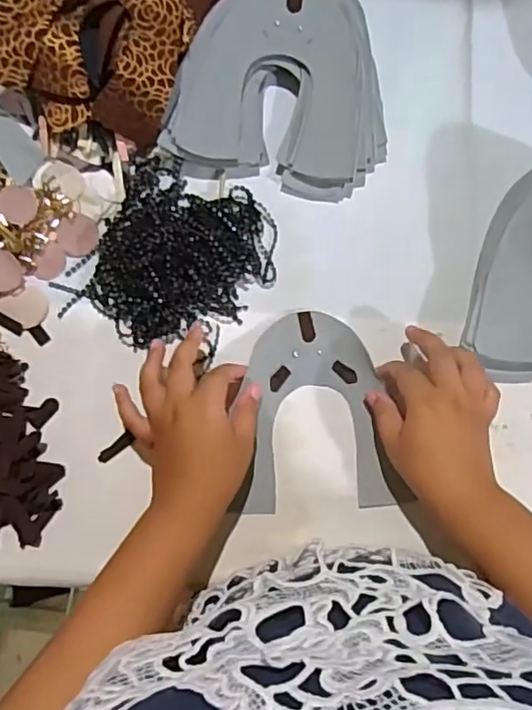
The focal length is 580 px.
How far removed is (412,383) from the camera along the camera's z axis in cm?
42.3

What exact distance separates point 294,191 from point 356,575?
34.3 cm

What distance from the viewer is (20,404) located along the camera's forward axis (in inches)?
19.24

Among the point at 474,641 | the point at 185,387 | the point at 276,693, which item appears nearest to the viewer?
the point at 276,693

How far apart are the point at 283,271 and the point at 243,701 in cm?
37.1

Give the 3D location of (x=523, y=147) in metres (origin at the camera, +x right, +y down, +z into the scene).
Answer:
(0.225, -0.181, 0.507)

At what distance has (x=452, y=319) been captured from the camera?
482 mm

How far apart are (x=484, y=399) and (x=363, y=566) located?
0.18m

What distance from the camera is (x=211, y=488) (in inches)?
15.63

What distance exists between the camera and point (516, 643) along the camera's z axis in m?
0.23

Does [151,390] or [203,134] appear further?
[203,134]

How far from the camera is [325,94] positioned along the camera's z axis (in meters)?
0.51

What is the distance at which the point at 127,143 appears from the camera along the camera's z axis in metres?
0.52

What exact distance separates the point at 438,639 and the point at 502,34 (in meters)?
0.53

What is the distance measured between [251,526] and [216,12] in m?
0.44

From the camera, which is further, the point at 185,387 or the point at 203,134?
the point at 203,134

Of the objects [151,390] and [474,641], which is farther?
[151,390]

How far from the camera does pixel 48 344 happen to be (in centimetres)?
50.3

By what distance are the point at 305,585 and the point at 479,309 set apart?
275mm

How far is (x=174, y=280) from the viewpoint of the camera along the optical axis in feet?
1.58

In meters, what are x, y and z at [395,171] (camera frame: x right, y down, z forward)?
(0.115, -0.162, 0.520)

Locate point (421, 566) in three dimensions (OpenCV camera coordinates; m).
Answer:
(0.083, 0.112, 0.305)

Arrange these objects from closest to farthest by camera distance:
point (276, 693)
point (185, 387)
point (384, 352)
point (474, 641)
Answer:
point (276, 693) → point (474, 641) → point (185, 387) → point (384, 352)
